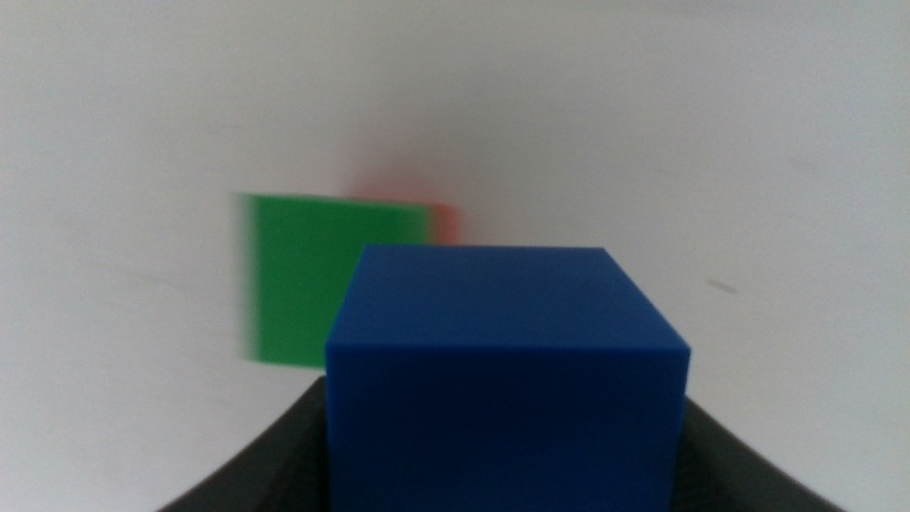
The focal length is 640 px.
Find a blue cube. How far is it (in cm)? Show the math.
Location: (506, 357)
Endpoints: (327, 379), (686, 379)
Apparent size = 686 - 327 = 359 px
True size ~ 5.5 cm
Depth = focal length * true size / apparent size = 640 * 5.5 / 359 = 9.8 cm
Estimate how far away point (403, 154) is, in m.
0.284
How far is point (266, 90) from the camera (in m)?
0.286
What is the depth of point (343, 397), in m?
0.097
